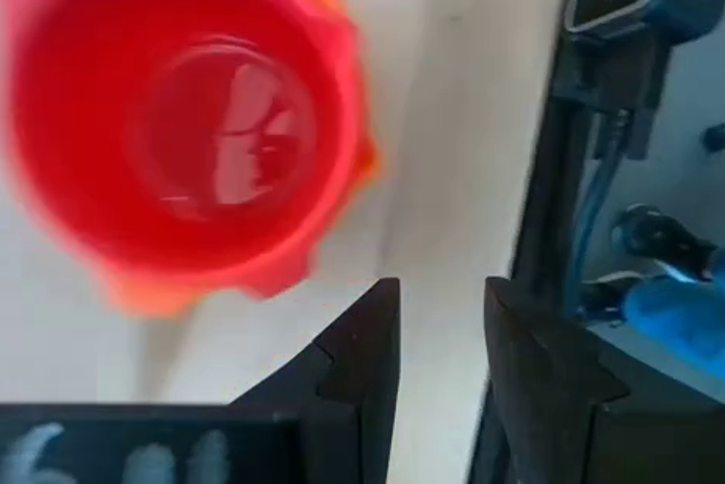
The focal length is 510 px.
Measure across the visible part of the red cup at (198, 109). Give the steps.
True span ≈ 8.2 cm
Opposite edges: (3, 127), (364, 95)
Span in the image = √((364 − 3)² + (127 − 95)²) = 362 px
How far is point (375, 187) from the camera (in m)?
0.184
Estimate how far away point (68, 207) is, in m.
0.120
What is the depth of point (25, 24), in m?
0.114
